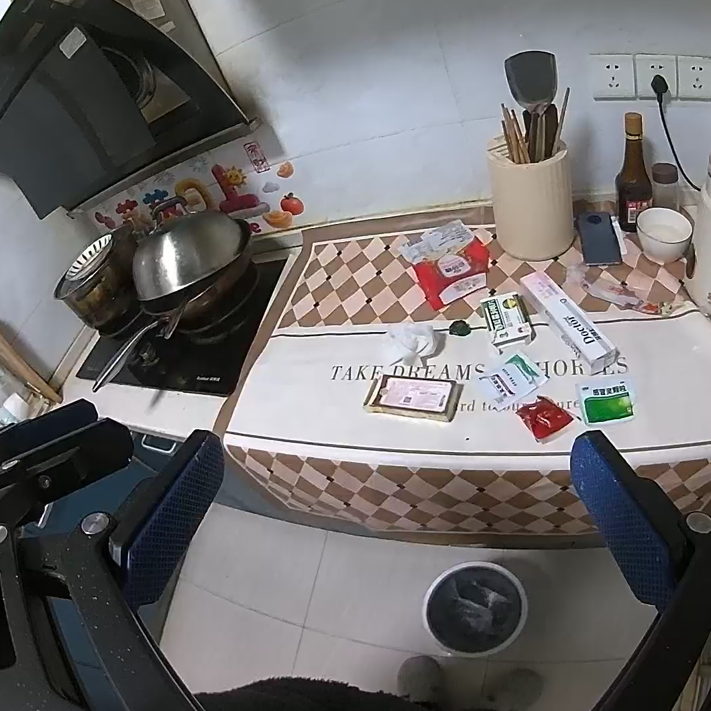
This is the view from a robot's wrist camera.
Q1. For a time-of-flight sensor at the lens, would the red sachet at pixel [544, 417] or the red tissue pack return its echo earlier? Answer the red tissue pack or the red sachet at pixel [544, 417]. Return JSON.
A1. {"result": "the red sachet"}

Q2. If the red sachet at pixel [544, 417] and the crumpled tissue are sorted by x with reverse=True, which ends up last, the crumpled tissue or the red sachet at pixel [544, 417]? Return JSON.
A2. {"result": "the crumpled tissue"}

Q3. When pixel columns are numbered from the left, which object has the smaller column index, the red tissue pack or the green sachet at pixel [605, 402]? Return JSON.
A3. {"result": "the red tissue pack"}

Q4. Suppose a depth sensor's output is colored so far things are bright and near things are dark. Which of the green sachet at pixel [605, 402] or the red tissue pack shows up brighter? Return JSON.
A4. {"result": "the red tissue pack"}

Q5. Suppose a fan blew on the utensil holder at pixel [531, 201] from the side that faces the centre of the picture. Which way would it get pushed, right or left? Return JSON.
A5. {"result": "right"}

